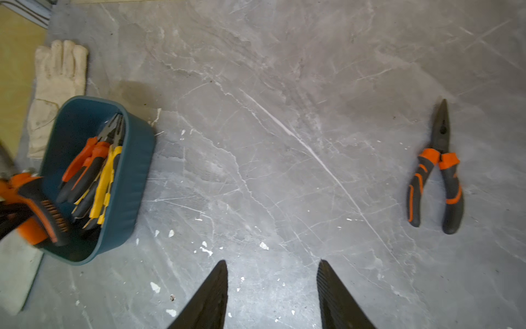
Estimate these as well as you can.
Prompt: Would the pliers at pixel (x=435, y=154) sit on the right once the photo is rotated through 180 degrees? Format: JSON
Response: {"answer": "no"}

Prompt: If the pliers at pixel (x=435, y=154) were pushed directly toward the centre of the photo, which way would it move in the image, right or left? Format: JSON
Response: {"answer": "left"}

